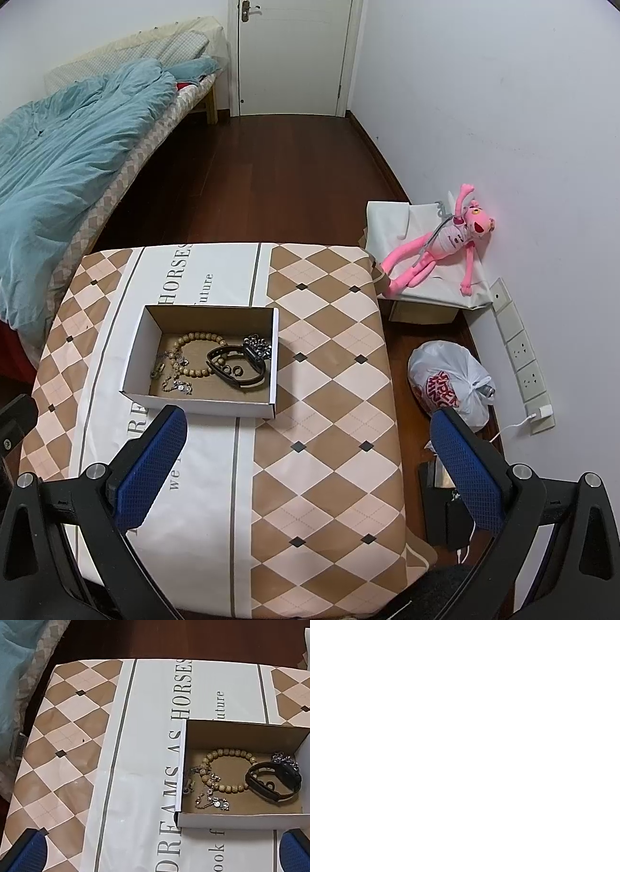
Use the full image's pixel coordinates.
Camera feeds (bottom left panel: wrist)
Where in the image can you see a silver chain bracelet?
(283, 757)

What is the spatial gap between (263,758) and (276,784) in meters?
0.043

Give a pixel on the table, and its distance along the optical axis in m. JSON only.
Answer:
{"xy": [113, 826], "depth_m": 0.353}

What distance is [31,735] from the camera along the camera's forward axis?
433mm

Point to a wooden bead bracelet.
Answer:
[226,769]

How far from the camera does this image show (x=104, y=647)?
1.193m

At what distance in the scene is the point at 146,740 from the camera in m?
0.415

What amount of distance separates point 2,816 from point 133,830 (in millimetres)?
659

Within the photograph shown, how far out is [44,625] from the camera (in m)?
0.564

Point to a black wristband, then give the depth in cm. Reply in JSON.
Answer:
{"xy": [274, 781], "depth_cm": 37.1}

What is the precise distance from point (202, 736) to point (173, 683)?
0.446ft

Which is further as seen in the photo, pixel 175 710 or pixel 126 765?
pixel 175 710

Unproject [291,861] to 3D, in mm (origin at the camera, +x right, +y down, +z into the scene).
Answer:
(52, 44, 92)

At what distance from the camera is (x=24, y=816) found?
36.3cm

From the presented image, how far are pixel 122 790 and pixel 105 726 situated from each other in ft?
0.360

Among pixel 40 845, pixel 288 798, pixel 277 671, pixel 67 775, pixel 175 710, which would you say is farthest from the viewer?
pixel 277 671

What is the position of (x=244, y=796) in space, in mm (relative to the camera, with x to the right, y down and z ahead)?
(119, 67, 363)

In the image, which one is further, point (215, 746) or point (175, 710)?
point (175, 710)

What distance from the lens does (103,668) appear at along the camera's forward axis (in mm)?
496

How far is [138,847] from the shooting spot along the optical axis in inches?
13.34

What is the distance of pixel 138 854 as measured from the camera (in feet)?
1.096
